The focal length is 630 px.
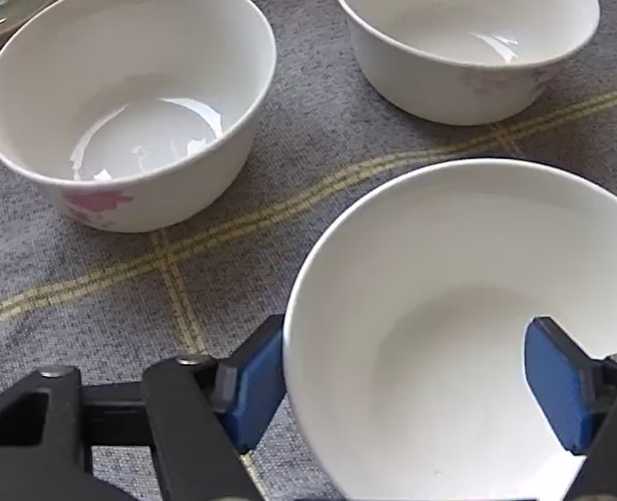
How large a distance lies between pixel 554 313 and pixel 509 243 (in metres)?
0.025

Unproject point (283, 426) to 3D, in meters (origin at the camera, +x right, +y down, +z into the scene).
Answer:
(-0.009, 0.054, 0.191)

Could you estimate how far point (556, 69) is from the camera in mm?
216

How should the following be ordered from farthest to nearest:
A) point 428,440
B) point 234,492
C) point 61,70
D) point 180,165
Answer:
1. point 61,70
2. point 180,165
3. point 428,440
4. point 234,492

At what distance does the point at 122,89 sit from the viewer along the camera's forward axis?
0.255 metres

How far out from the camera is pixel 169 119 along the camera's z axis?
25.6 centimetres

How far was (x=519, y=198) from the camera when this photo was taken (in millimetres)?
168

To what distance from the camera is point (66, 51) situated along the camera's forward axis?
0.232 metres

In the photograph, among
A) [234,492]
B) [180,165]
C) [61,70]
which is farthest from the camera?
[61,70]

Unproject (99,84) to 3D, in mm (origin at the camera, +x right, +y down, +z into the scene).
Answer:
(-89, -66, 248)

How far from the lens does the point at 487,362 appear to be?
0.169 meters

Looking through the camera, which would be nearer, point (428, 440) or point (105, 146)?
point (428, 440)

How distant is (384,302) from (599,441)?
0.314 ft

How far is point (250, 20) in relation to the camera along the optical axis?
22.3cm

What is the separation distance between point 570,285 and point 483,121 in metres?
0.099

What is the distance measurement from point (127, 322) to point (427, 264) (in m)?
0.106

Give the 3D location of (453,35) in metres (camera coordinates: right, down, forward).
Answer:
(0.067, -0.101, 0.280)

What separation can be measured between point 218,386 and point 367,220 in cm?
6.9

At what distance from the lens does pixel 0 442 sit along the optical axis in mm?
84

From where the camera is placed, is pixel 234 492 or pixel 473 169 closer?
pixel 234 492

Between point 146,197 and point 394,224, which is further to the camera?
point 146,197

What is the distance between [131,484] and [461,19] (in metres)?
0.244

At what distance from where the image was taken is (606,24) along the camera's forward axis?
11.76 inches
